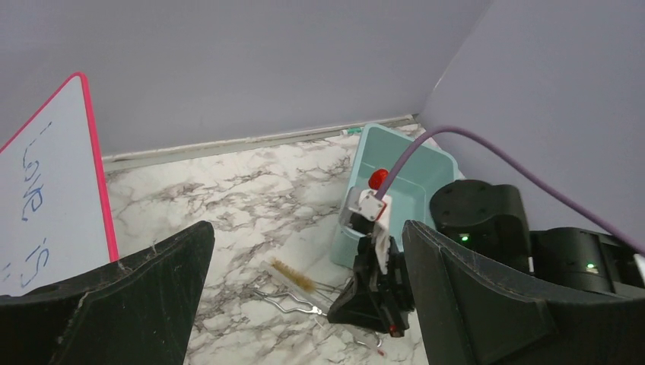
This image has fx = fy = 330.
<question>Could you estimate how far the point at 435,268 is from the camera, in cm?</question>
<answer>Estimated at 10.8 cm.</answer>
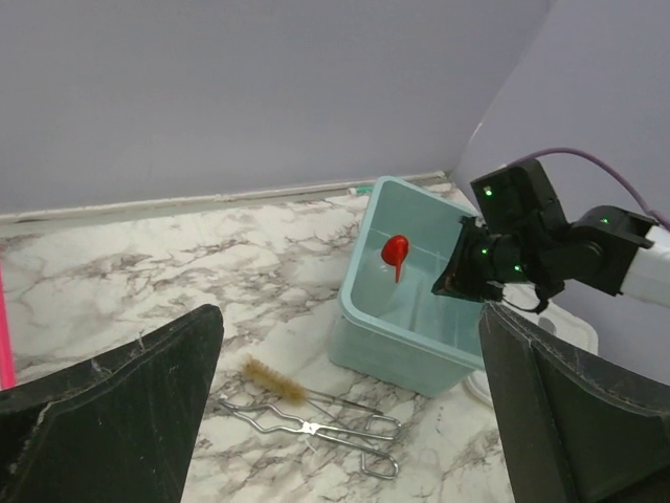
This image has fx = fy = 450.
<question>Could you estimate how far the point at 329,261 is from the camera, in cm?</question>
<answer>Estimated at 75.5 cm.</answer>
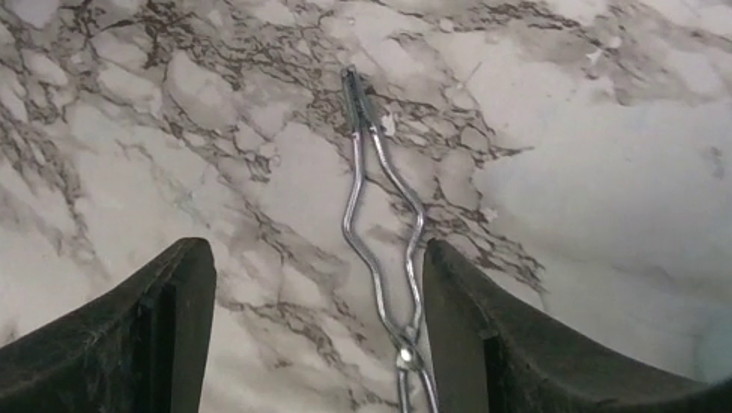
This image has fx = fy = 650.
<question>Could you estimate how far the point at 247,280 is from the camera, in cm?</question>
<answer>Estimated at 28.4 cm.</answer>
